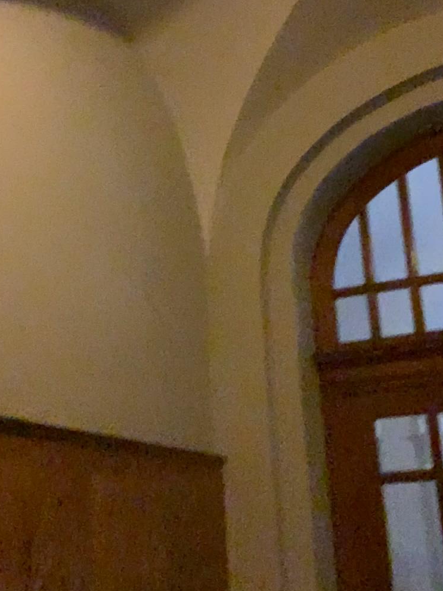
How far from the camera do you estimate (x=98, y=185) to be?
471 centimetres

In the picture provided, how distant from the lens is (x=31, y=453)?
12.5ft

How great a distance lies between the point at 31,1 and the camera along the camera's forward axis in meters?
4.37

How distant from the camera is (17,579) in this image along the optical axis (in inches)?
142

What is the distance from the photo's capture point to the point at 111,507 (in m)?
4.32

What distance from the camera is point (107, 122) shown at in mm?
4911

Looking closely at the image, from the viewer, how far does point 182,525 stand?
4.97m

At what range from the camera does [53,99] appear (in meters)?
4.42

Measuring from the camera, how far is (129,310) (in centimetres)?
482
